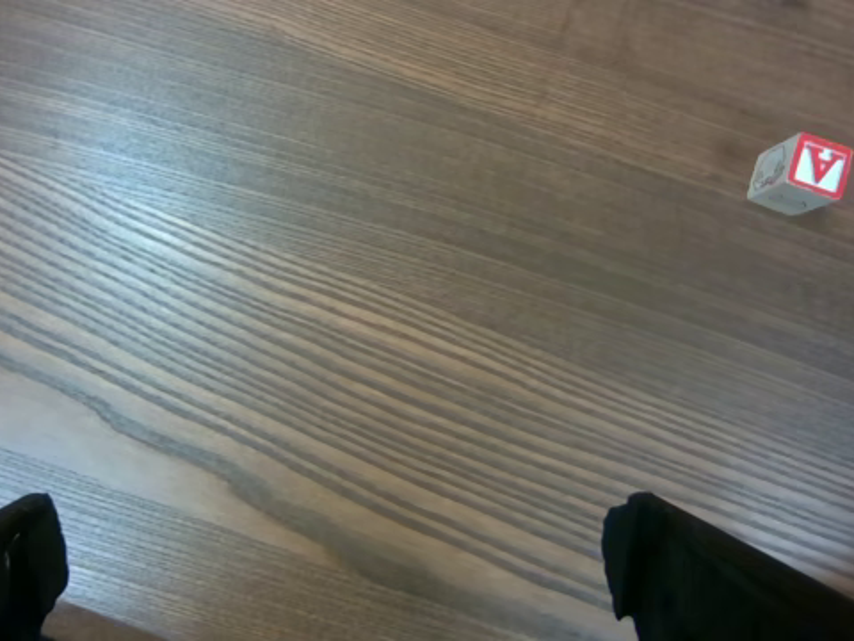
How far off is the small pale wooden cube at [797, 184] from the fingertips in each gripper direction?
A: 239mm left; 5mm up; 232mm forward
B: 239mm right; 5mm up; 232mm forward
B
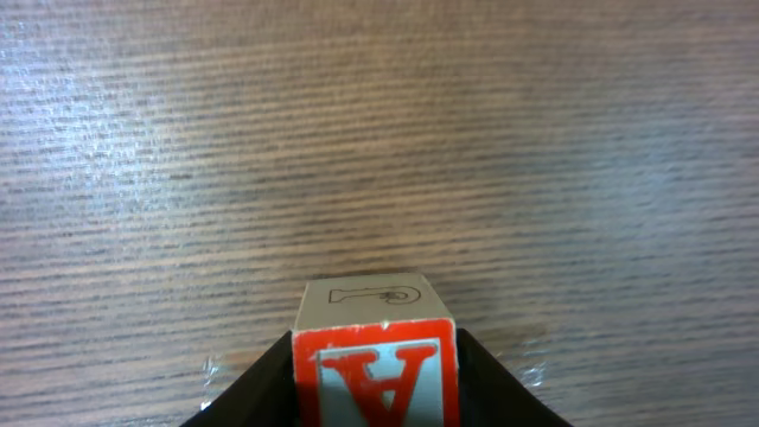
How far off is the red-lettered block at [375, 326] from the fingertips in each gripper direction?
A: 0mm left; 24mm up; 18mm back
B: 0mm left; 24mm down; 18mm back
A
